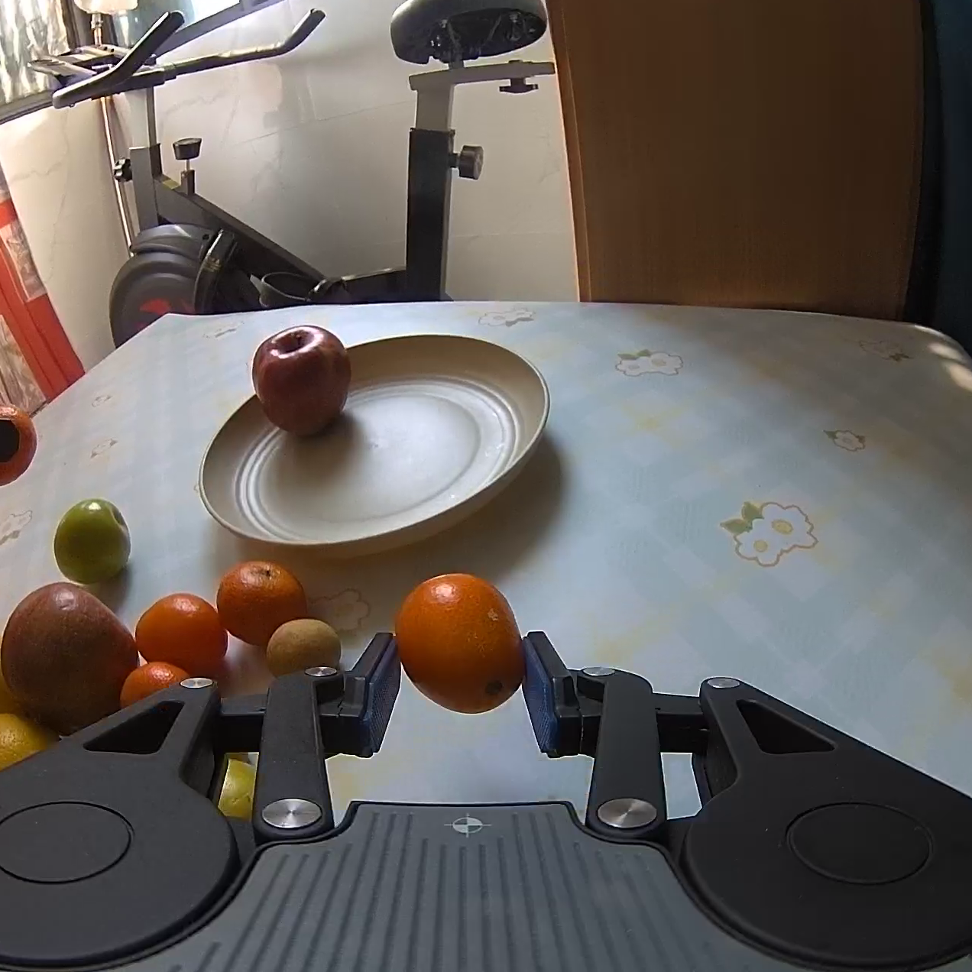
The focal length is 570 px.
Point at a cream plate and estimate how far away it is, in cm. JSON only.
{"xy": [409, 476], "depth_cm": 29.6}
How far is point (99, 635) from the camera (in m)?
0.185
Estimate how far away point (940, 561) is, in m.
0.196
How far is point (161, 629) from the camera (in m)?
0.207
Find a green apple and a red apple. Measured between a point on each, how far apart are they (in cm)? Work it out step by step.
Green apple: at (91, 540), depth ≈ 25.7 cm
Red apple: at (300, 391), depth ≈ 31.0 cm
Offset in the image plane ≈ 13.4 cm
Depth offset = 31.0 - 25.7 = 5.3 cm
Total distance = √(offset in the image plane² + depth offset²) = √(13.4² + 5.3²) = 14.4 cm
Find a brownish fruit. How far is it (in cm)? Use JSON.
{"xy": [66, 654], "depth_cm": 17.2}
